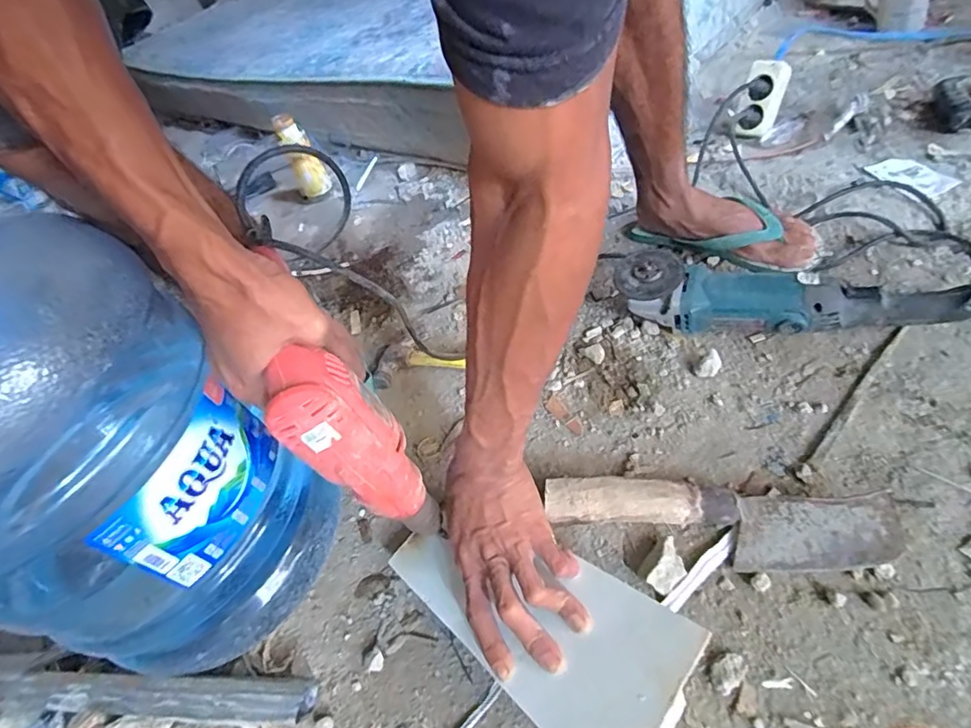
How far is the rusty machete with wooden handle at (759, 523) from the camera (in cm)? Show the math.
Endpoints: (546, 516), (904, 536)
Actual size ≈ 31.0 cm
Size in pixels = sqrt((904 - 546)^2 + (536 - 516)^2) = 359 px
Focal length ≈ 530 px
Depth = focal length * actual size / size in pixels = 530 * 31.0 / 359 = 45.8 cm
